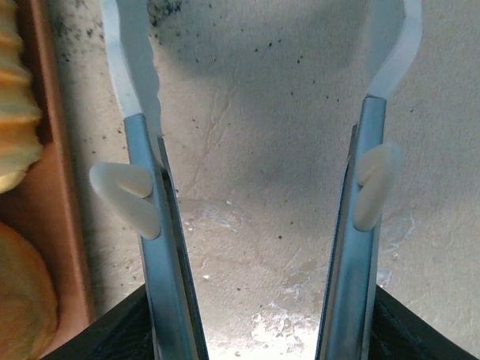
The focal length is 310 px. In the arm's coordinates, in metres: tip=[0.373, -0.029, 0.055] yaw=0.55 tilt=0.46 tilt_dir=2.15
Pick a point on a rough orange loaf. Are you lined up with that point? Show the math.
Rough orange loaf: pixel (20, 112)
Spot straight below the gripper: (260, 255)
Gap right in the picture ~ -0.093 m
Gap up in the picture ~ 0.062 m
Picture right, in the arm's axes = (cos(yaw), sin(yaw)) = (cos(0.55), sin(0.55)) = (0.853, 0.523)
Picture up, in the arm's axes = (-sin(yaw), cos(yaw)) = (-0.523, 0.853)
Move = gap right * picture right + gap up * picture up = -0.093 * (0.853, 0.523) + 0.062 * (-0.523, 0.853) = (-0.112, 0.004) m
Target = tip + move = (0.373, -0.029) + (-0.112, 0.004) = (0.261, -0.025) m
Length of the move = sqrt((-0.112)**2 + 0.004**2) = 0.112 m
Lined up (within 0.02 m)? 0.112 >= 0.02, so no
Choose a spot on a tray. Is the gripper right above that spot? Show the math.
Tray: pixel (39, 209)
Spot straight below the gripper: (260, 255)
Gap right in the picture ~ -0.101 m
Gap up in the picture ~ 0.022 m
Picture right, in the arm's axes = (cos(yaw), sin(yaw)) = (cos(0.55), sin(0.55)) = (0.853, 0.523)
Picture up, in the arm's axes = (-sin(yaw), cos(yaw)) = (-0.523, 0.853)
Move = gap right * picture right + gap up * picture up = -0.101 * (0.853, 0.523) + 0.022 * (-0.523, 0.853) = (-0.098, -0.034) m
Target = tip + move = (0.373, -0.029) + (-0.098, -0.034) = (0.275, -0.063) m
Length of the move = sqrt((-0.098)**2 + (-0.034)**2) = 0.104 m
Lined up (within 0.02 m)? 0.104 >= 0.02, so no
